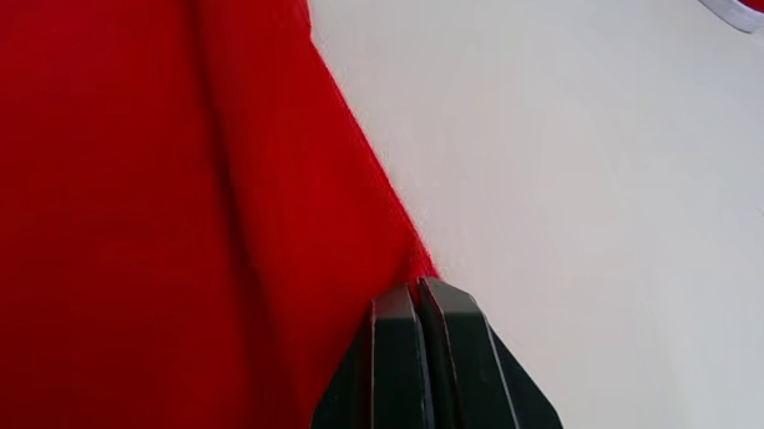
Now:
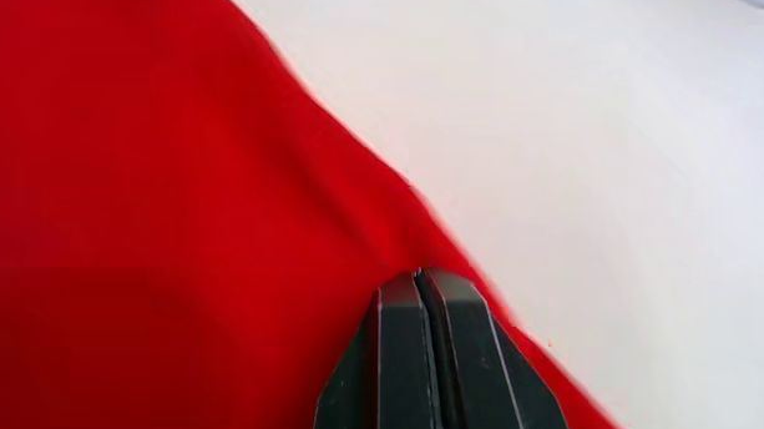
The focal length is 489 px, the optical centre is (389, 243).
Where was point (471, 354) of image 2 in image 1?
on the gripper
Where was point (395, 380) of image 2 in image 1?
on the gripper
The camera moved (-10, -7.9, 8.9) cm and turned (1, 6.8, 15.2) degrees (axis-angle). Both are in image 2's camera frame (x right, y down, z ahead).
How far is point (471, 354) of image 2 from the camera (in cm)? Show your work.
Match in image 1: it moves with the camera, so can't triangulate
Depth ≈ 6.3 cm
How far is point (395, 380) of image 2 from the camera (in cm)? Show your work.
Match in image 1: it moves with the camera, so can't triangulate
Depth ≈ 6.1 cm
